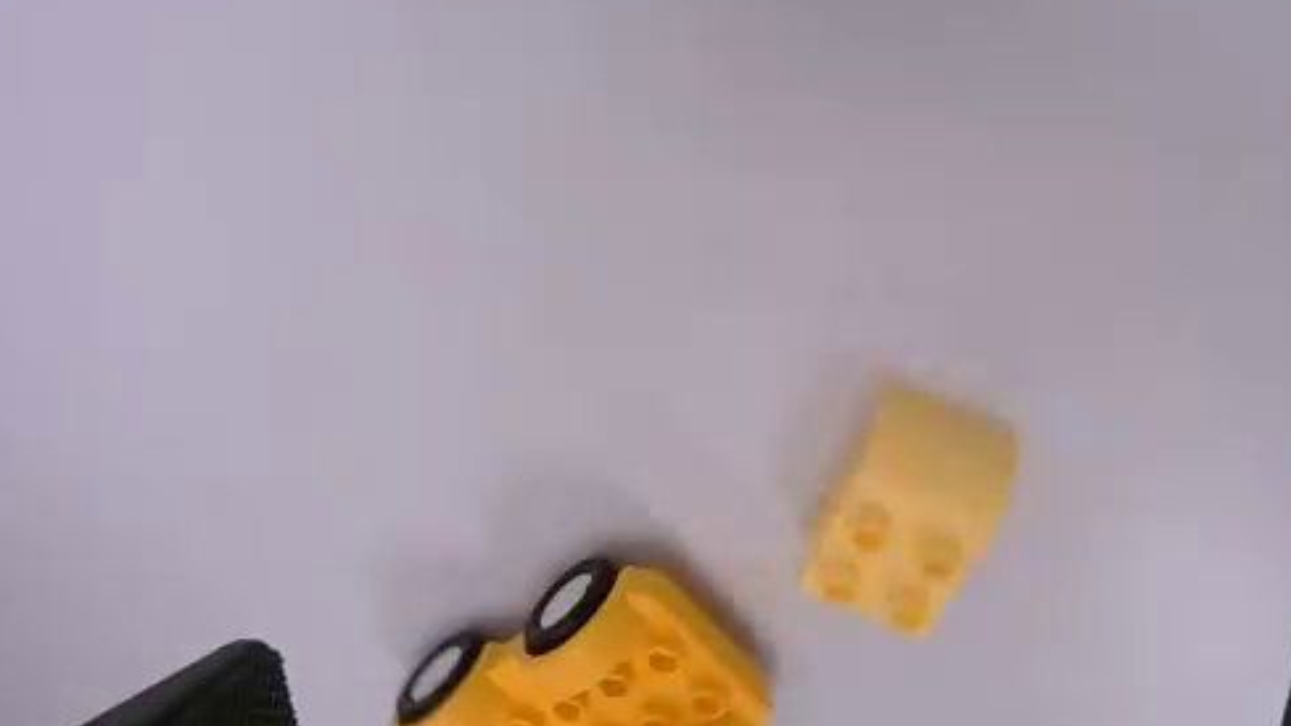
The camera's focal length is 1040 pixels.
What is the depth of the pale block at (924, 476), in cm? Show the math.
Physical size ≈ 5.3 cm
Endpoints: (867, 616), (957, 399)
Size in the image = √((957 - 867)² + (616 - 399)²) = 235 px
Distance from the camera = focal length · physical size / size in the image = 1040 · 5.3 / 235 = 23.5 cm
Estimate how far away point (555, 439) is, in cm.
24.7
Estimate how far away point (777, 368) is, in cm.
23.1
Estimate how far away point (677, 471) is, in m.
0.246
